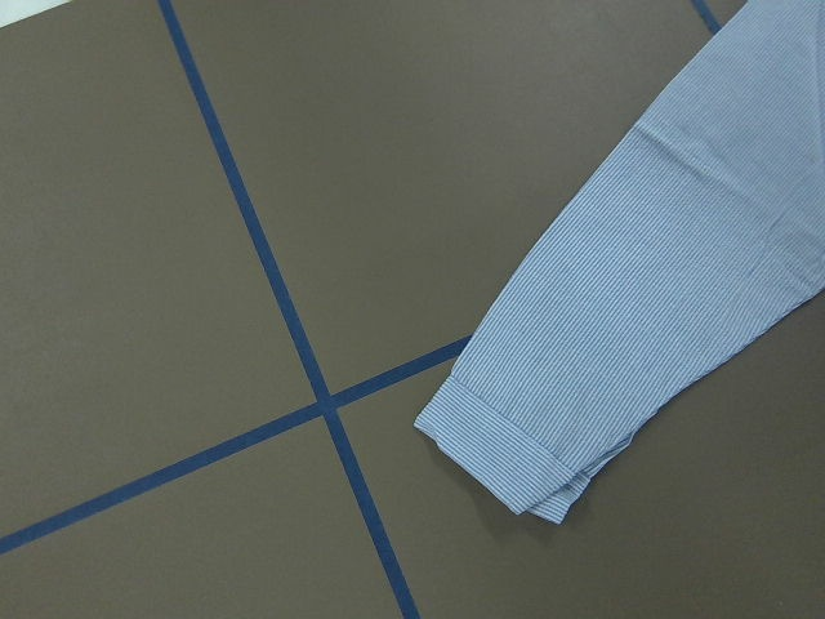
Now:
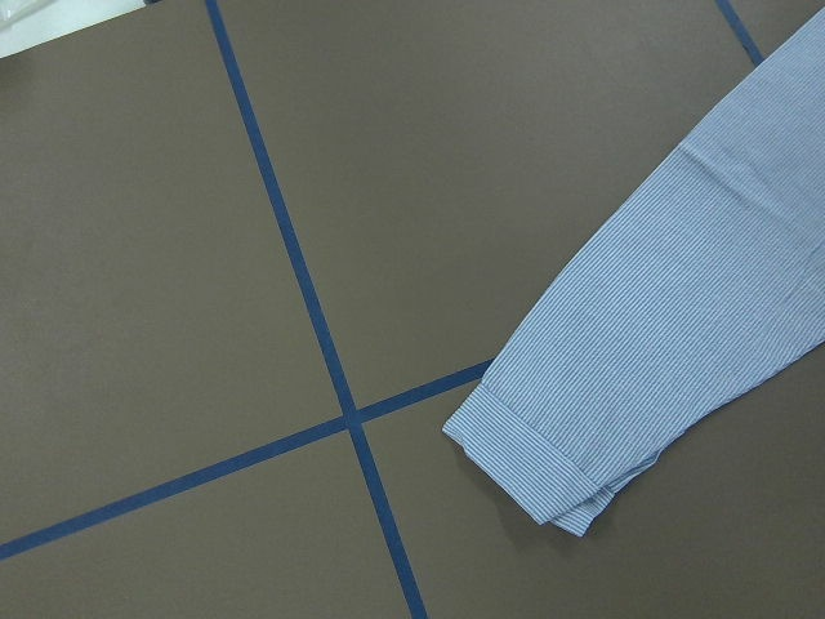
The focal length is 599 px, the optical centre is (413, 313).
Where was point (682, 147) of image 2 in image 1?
[639, 127]
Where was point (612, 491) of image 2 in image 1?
[588, 476]
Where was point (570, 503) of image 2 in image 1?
[546, 491]
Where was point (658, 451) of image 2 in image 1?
[631, 433]
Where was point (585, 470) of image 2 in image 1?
[560, 456]
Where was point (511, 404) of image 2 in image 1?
[482, 395]
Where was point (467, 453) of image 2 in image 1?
[440, 447]
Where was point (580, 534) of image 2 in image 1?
[558, 521]
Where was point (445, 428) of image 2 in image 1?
[417, 423]
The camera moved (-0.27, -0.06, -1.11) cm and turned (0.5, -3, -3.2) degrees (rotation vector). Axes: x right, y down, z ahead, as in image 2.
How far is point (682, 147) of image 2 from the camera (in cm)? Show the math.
Same point in image 1: (639, 127)
Lens distortion: small
Corrected for the turn = (639, 127) rotated by (-0.5, 3, 3.2) degrees = (685, 143)
Shift in y = 143 - 147 = -4 px, too small to triangulate
Estimated depth: about 46.1 cm
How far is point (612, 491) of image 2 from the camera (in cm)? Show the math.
Same point in image 1: (588, 476)
Lens distortion: small
Corrected for the turn = (588, 476) rotated by (-0.5, 3, 3.2) degrees = (613, 495)
Shift in y = 495 - 491 = 4 px, too small to triangulate
Estimated depth: about 40.8 cm
